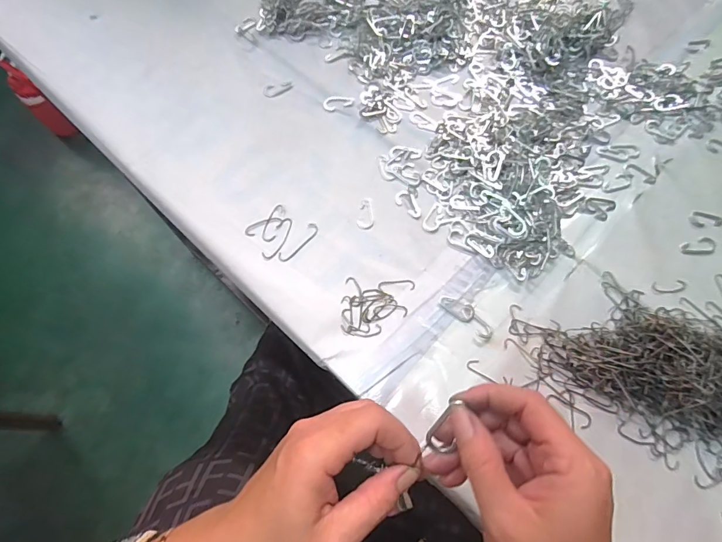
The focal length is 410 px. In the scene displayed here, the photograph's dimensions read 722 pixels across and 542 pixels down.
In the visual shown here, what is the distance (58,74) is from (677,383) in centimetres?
76.9

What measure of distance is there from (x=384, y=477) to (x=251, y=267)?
0.866 feet

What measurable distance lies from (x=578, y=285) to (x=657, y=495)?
19.3 cm

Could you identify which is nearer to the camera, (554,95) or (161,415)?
(554,95)

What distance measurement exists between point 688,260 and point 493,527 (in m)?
0.40

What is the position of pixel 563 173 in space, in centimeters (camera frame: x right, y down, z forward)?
(22.9, -11.1, 46.9)

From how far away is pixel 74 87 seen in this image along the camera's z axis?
529mm

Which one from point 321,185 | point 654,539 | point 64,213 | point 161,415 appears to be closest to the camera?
point 654,539

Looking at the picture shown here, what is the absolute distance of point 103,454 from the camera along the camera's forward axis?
3.734 feet

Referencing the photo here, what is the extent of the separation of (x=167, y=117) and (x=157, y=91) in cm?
4.7

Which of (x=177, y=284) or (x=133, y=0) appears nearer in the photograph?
(x=133, y=0)

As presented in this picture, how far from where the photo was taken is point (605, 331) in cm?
39.7

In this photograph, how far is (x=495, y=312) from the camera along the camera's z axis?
0.41 metres

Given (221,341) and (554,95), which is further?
(221,341)

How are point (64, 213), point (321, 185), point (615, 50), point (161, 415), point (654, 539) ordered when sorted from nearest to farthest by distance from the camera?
point (654, 539), point (321, 185), point (615, 50), point (161, 415), point (64, 213)

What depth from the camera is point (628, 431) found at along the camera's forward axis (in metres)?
0.37

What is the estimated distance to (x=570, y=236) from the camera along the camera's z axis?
447 mm

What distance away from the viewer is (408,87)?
1.725 feet

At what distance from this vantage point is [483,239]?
43.7 cm

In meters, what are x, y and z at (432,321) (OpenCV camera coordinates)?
(0.070, 0.049, 0.406)

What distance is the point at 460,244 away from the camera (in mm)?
440

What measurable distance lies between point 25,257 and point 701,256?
1848 mm

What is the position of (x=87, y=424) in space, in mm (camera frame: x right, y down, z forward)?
(-764, 427, 1155)
